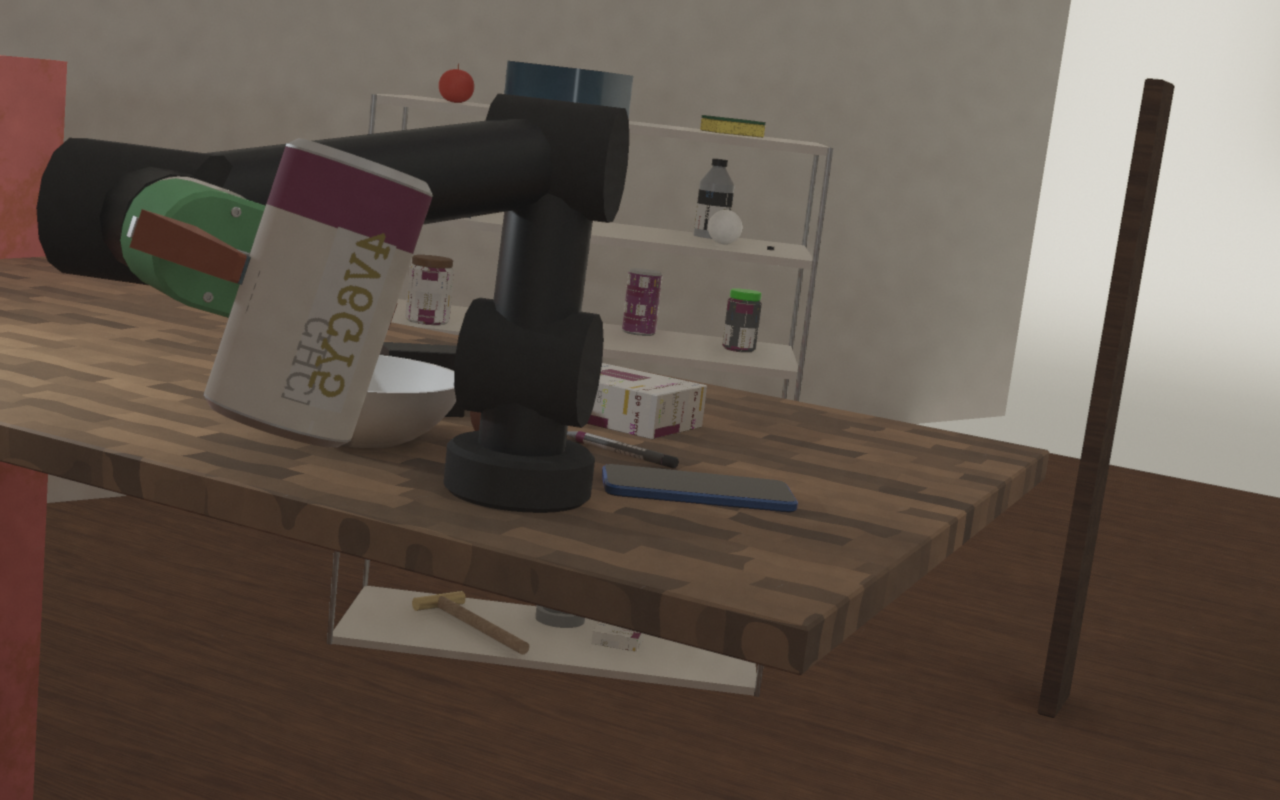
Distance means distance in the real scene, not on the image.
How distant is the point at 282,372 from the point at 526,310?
0.43 m

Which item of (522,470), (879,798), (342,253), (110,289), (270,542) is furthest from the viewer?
(270,542)

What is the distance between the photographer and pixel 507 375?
3.579ft

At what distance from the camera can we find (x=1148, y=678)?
334.2cm

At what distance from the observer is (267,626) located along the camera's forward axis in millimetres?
3050

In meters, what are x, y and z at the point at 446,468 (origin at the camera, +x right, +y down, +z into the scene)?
(-0.135, 0.048, 1.125)

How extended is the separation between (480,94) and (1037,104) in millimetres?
2568

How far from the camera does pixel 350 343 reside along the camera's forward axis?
682 millimetres

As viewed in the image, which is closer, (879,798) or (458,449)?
(458,449)

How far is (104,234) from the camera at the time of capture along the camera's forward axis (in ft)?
2.93

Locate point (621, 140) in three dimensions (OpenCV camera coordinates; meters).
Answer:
(-0.013, -0.179, 1.110)

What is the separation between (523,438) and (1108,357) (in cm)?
204.0

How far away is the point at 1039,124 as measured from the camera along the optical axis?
599.8 centimetres

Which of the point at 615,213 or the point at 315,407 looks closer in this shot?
the point at 315,407

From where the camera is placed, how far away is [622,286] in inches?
186.62

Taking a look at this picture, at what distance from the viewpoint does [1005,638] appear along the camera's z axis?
349.7 cm

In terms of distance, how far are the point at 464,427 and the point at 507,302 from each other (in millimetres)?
261
